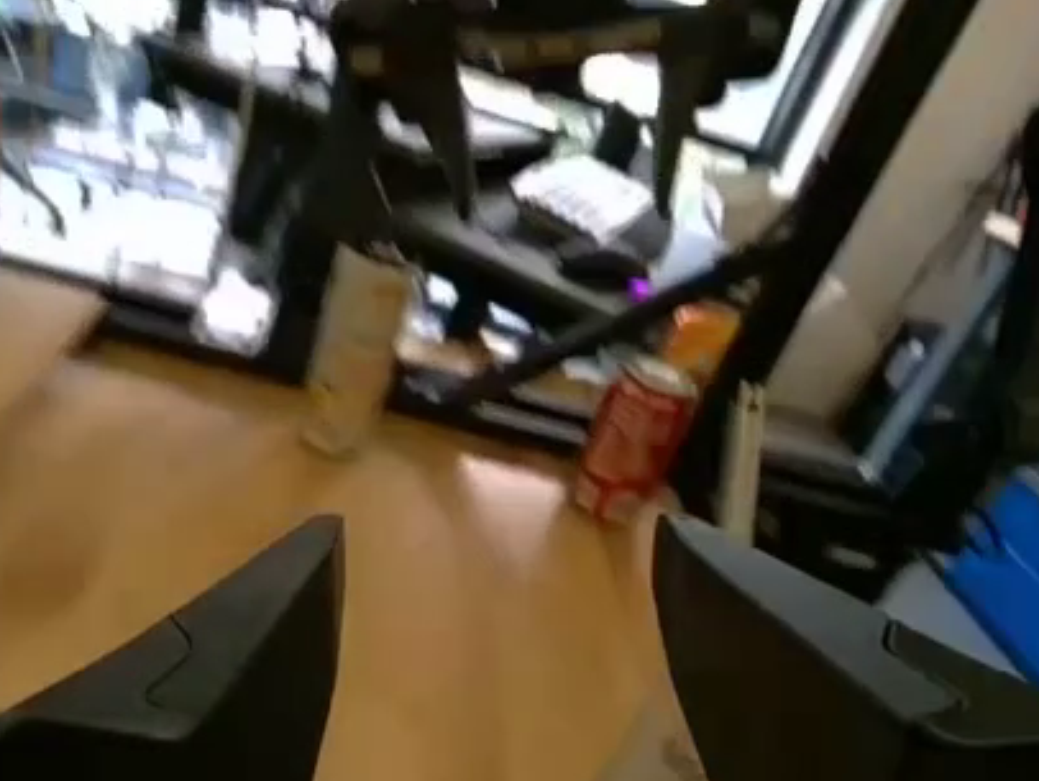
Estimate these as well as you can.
Q1. Determine the physical width of the red can seen at 648,405. A rough figure will do. Write numbers in words.
A1. Six centimetres

Q2. How long is the red can seen at 648,405, measured along its longest visible side? A rough figure will do. Write numbers in words.
A2. Twelve centimetres

Q3. Camera-to-red can seen at 648,405 range? A rough figure will do. Write numbers in words.
A3. Fifty-nine centimetres

